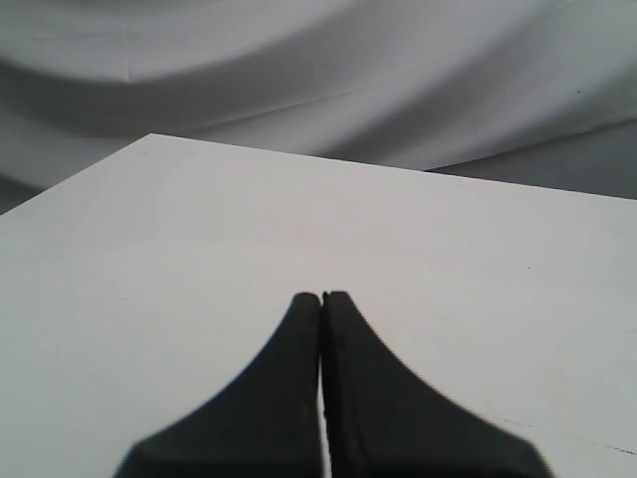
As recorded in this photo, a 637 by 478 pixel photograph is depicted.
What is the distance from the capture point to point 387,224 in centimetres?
57.8

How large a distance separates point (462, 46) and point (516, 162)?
0.823 feet

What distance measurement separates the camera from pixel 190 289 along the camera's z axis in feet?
1.50

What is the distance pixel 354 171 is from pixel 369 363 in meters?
0.63

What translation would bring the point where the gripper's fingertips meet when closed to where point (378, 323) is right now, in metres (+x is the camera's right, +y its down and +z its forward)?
(0.052, 0.060, 0.303)

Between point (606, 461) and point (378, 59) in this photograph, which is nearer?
point (606, 461)

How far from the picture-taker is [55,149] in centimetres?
116.7

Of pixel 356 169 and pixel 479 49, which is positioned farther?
pixel 479 49

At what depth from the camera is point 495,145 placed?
0.94 metres

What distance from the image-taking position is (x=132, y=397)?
34.6cm

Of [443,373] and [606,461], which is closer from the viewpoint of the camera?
[606,461]

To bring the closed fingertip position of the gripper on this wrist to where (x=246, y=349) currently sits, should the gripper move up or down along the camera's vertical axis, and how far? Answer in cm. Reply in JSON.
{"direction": "down", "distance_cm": 7.4}

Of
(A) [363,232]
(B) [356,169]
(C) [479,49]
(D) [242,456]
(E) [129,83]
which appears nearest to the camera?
(D) [242,456]

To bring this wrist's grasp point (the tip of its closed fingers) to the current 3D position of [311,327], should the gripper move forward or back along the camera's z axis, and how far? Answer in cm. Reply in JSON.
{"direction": "back", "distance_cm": 2.4}

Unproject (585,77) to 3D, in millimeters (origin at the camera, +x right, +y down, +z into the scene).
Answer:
(454, -236, 837)

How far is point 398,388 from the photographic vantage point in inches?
2.91

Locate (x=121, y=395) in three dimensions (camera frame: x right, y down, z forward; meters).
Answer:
(-0.137, 0.126, 0.348)

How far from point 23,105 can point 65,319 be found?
0.90m

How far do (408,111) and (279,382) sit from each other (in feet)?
3.00

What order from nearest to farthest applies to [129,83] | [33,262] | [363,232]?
[33,262], [363,232], [129,83]

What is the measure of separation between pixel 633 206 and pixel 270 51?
0.65m

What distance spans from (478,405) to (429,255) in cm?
19.7

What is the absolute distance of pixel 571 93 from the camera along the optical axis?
2.805 feet

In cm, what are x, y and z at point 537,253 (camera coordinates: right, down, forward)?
(23.8, 3.9, 53.2)

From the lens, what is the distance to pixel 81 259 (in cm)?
49.1

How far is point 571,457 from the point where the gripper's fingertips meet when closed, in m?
0.28

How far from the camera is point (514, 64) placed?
0.85m
